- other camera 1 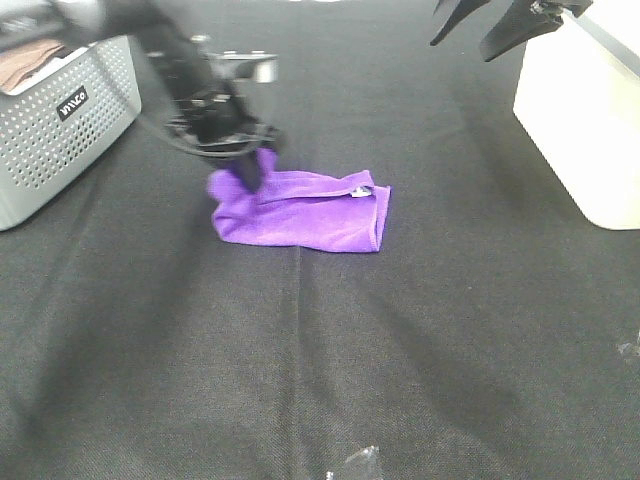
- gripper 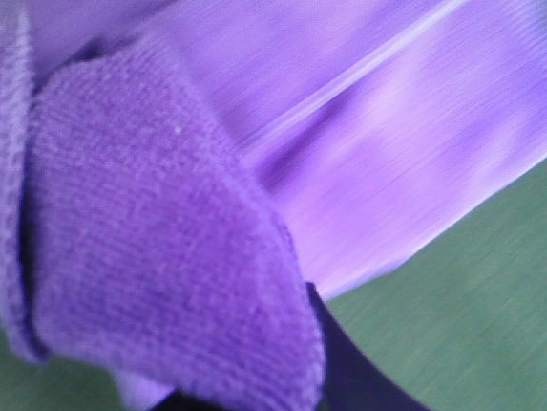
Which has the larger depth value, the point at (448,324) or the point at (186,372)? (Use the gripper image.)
point at (448,324)
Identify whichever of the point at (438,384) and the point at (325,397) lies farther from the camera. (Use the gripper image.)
point at (438,384)
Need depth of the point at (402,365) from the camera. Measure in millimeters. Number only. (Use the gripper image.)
165
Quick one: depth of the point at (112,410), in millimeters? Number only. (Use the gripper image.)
147
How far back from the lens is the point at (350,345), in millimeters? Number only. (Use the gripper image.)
88
